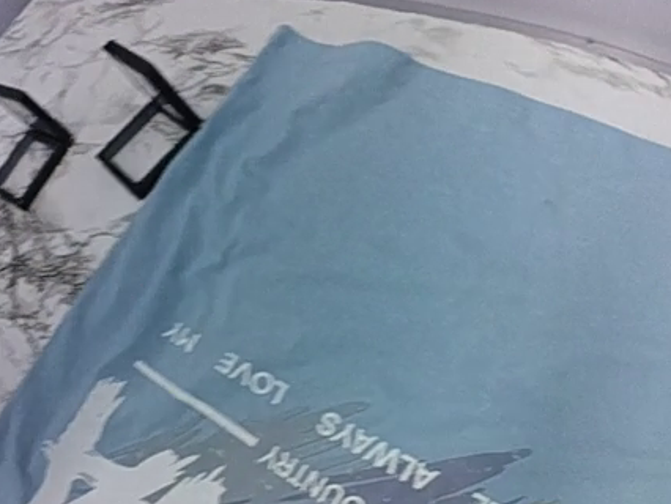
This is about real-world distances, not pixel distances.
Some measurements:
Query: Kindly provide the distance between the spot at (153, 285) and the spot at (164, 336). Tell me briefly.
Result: ~3.7 centimeters
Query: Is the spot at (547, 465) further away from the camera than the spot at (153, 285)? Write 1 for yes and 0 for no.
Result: 0
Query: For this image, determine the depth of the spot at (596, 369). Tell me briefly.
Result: Somewhere near 25.0 centimeters.
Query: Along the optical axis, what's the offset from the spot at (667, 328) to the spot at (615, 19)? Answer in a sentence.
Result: The gap is 8.3 centimeters.
